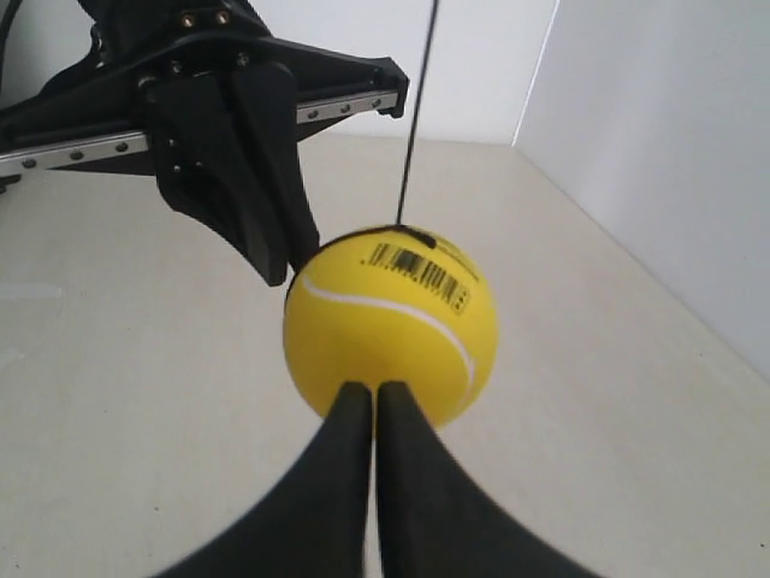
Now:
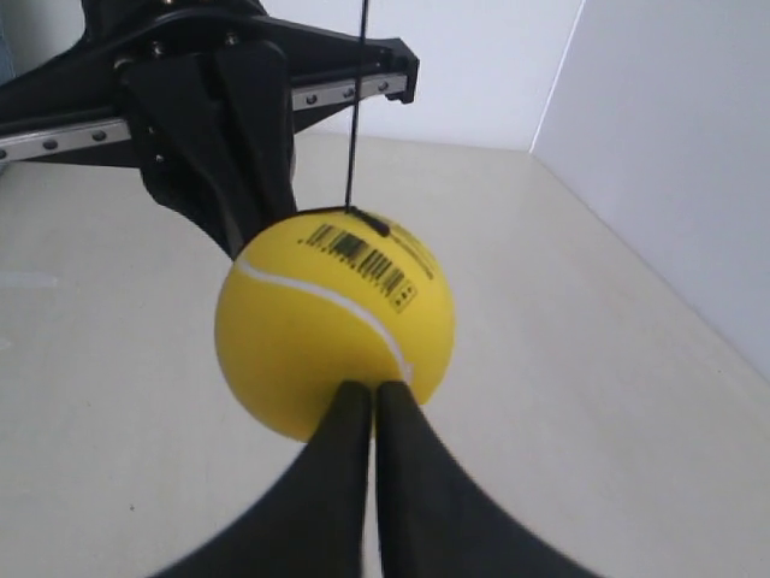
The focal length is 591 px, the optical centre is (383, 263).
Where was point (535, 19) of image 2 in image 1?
[515, 17]
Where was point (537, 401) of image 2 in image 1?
[531, 390]
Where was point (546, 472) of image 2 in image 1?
[543, 457]
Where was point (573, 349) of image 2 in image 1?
[563, 339]
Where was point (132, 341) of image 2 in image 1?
[141, 347]
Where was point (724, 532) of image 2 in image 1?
[711, 506]
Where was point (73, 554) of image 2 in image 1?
[102, 553]
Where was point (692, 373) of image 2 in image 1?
[676, 357]
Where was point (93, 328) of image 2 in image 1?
[101, 336]
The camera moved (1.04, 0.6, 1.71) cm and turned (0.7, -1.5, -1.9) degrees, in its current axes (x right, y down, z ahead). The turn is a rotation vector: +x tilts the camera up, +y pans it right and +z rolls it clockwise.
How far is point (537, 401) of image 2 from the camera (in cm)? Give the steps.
Match in image 1: (531, 390)
Lens distortion: small
With the camera's turn undone = (531, 390) rotated by (-0.7, 1.5, 1.9) degrees = (544, 404)
Disparity in x = 544 − 537 = 7 px, too small to triangulate
Estimated depth ≈ 44.9 cm
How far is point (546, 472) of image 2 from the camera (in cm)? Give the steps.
Match in image 1: (543, 457)
Lens distortion: small
With the camera's turn undone = (543, 457) rotated by (-0.7, 1.5, 1.9) degrees = (554, 472)
Disparity in x = 554 − 546 = 8 px, too small to triangulate
Estimated depth ≈ 39.1 cm
